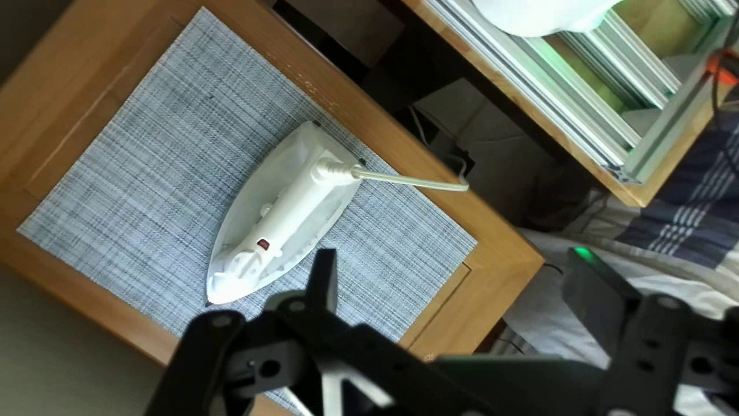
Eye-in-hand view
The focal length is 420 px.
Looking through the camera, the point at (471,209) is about 568mm away.
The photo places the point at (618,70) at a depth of 455mm.
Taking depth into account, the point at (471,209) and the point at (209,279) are 342mm apart.
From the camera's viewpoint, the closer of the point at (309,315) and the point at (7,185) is the point at (309,315).
